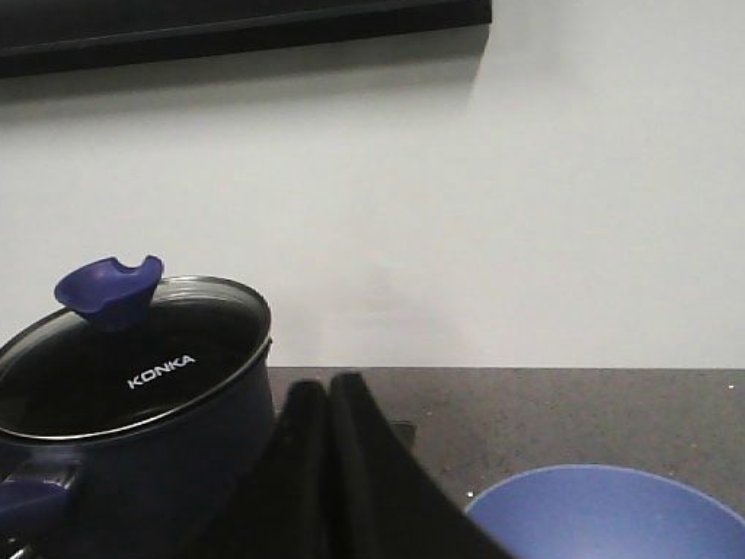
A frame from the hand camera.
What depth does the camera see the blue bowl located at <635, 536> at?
Looks like 38.7 cm.
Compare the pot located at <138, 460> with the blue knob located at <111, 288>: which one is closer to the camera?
The pot sits closer.
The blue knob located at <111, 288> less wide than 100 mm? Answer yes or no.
yes
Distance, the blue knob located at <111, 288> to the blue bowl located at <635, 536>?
The distance is about 32.0 cm.
